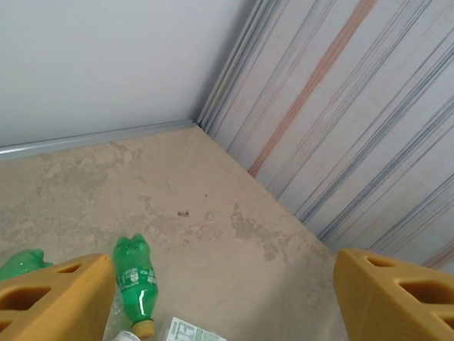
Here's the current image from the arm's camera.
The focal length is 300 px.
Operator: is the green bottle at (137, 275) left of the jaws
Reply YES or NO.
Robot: YES
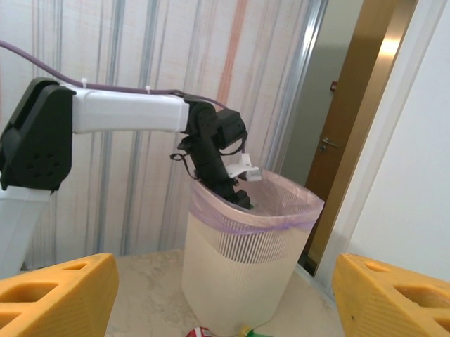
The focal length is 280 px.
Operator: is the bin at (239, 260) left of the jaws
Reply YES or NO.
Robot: NO
